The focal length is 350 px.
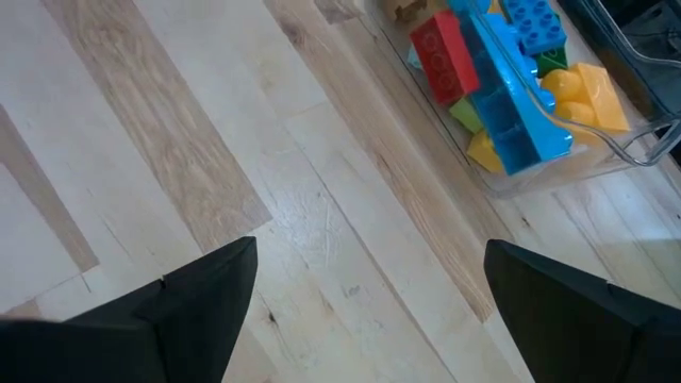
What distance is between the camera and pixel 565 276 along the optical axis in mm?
78

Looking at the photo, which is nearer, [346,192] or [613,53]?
[346,192]

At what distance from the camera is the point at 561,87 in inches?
11.40

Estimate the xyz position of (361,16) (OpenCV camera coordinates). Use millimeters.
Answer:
(19, -157, 307)

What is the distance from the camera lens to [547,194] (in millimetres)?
329

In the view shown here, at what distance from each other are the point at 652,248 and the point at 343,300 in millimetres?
364

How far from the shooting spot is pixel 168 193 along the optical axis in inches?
7.88

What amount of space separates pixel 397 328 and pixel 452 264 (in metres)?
0.068

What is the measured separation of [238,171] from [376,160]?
0.102 m

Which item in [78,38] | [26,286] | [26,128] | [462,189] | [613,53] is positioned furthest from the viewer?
[613,53]

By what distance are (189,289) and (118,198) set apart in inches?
5.96

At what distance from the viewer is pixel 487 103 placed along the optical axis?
27.4 centimetres

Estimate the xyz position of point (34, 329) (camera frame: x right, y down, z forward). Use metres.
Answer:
(-0.034, 0.015, 0.038)

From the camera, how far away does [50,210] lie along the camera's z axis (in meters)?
0.176

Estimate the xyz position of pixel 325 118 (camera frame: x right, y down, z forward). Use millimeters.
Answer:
(-11, -55, 259)

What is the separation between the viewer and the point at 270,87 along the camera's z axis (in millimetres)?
249

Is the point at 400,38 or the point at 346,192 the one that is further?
the point at 400,38

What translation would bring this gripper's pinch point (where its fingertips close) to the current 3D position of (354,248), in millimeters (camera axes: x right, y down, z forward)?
(0, 19, 125)

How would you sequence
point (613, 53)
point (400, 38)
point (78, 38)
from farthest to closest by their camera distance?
point (613, 53)
point (400, 38)
point (78, 38)

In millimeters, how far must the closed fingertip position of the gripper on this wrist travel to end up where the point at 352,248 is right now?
126

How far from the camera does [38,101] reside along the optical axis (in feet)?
0.622

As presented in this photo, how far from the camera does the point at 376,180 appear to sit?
259mm

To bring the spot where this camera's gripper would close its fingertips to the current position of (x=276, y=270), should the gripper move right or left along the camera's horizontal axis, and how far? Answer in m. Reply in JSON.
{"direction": "left", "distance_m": 0.049}

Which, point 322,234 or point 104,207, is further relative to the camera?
point 322,234

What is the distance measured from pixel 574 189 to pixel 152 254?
37.5cm

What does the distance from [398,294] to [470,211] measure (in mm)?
100

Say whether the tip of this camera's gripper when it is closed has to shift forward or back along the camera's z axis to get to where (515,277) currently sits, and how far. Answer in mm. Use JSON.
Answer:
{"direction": "back", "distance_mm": 18}
